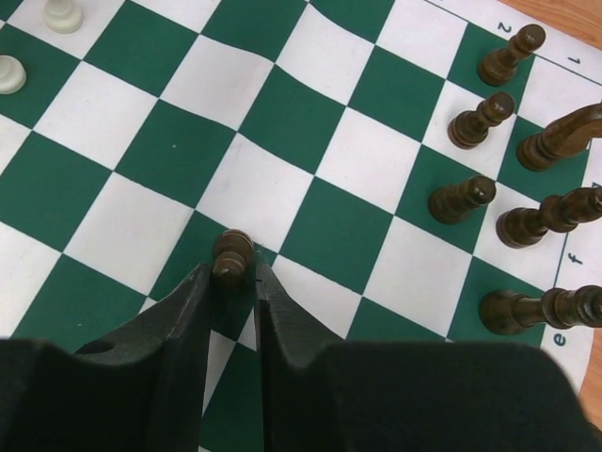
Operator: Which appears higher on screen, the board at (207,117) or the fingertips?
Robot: the board at (207,117)
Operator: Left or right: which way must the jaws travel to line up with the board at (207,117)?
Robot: left
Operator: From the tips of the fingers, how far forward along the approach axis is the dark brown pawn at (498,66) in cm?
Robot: 9.1 cm
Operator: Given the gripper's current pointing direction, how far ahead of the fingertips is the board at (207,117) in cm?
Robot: 6.2 cm
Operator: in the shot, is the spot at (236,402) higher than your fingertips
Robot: no
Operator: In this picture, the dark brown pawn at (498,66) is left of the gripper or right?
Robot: right
